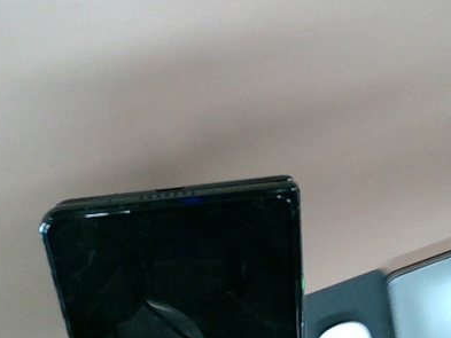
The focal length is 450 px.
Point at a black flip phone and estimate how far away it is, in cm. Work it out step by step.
Position in the image: (179, 281)
Edges: (68, 335), (301, 325)
Apparent size = √((301 - 68)² + (335 - 325)²) = 233 px
Real size ≈ 7.0 cm
Distance from the camera = focal length × real size / apparent size = 450 × 7.0 / 233 = 13.5 cm
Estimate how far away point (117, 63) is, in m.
0.346
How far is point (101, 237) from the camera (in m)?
0.123
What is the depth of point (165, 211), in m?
0.121
